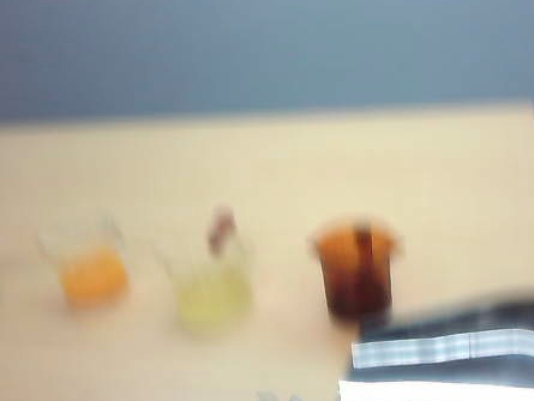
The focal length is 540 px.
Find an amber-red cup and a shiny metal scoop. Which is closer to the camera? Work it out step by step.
Amber-red cup: at (357, 267), depth: about 41.6 cm
Shiny metal scoop: at (489, 381), depth: about 35.1 cm
Comparison: 35.1 < 41.6
Answer: shiny metal scoop
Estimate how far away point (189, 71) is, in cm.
170.3
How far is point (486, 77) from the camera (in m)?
1.679
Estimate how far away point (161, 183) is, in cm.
73.9
